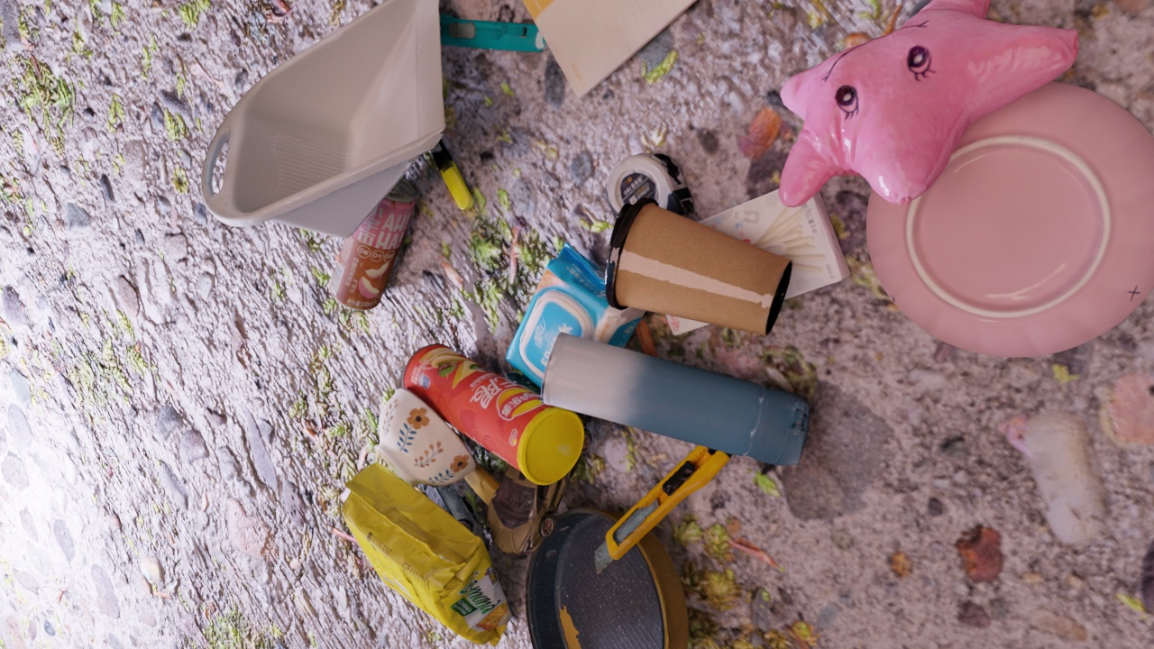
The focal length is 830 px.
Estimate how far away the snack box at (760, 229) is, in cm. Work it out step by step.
Edges: (666, 320), (846, 261)
Physical size ≈ 15.6 cm
Size in the image = √((846 - 666)² + (320 - 261)²) = 189 px
Depth = focal length × physical size / size in the image = 830 × 15.6 / 189 = 68.5 cm
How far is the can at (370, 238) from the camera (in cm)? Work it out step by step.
Edges: (402, 179), (355, 309)
Physical size ≈ 14.9 cm
Size in the image = √((402 - 355)² + (309 - 179)²) = 138 px
Depth = focal length × physical size / size in the image = 830 × 14.9 / 138 = 89.6 cm
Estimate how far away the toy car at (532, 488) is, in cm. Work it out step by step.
Edges: (571, 411), (501, 550)
Physical size ≈ 15.0 cm
Size in the image = √((571 - 501)² + (550 - 411)²) = 156 px
Depth = focal length × physical size / size in the image = 830 × 15.0 / 156 = 79.8 cm
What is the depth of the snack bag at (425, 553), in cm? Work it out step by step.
Edges: (347, 494), (509, 620)
Physical size ≈ 21.4 cm
Size in the image = √((509 - 347)² + (620 - 494)²) = 205 px
Depth = focal length × physical size / size in the image = 830 × 21.4 / 205 = 86.6 cm
